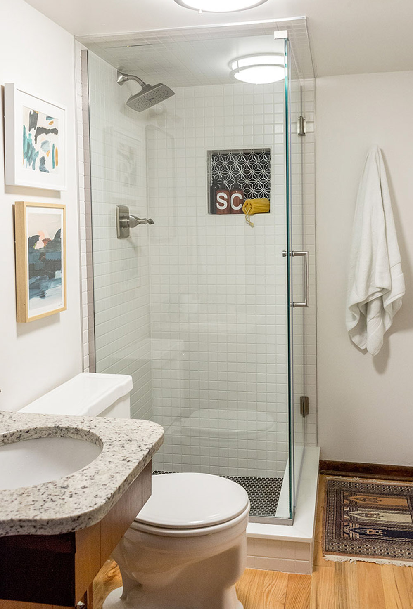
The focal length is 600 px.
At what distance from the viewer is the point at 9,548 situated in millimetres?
1142

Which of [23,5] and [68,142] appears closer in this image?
[23,5]

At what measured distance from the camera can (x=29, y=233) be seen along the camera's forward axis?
81.5 inches

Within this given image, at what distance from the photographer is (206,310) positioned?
253 cm

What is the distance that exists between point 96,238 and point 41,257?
1.52 ft

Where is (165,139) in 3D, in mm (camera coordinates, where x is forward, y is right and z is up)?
(2453, -167, 679)

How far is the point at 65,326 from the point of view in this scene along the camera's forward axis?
2.44m

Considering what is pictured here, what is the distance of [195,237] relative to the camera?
249 cm

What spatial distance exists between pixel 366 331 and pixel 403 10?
5.19 feet

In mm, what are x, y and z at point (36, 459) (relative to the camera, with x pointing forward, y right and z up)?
(1555, -441, -405)

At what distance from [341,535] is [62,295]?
5.34 feet

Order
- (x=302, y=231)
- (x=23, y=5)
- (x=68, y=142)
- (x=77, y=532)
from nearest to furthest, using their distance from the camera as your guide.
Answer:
(x=77, y=532) → (x=23, y=5) → (x=68, y=142) → (x=302, y=231)

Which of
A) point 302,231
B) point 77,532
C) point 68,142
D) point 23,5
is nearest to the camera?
point 77,532

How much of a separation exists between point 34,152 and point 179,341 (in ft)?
3.17

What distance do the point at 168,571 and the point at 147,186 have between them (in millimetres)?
1478

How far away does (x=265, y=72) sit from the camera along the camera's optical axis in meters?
2.32

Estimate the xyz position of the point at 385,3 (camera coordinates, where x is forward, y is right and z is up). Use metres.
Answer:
(2.13, 0.64, 1.07)

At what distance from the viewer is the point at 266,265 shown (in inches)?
95.9

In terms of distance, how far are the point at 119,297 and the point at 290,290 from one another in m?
0.74

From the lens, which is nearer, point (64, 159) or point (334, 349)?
point (64, 159)

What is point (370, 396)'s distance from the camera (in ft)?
10.9

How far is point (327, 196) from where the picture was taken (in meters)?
3.25

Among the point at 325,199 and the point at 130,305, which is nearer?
the point at 130,305
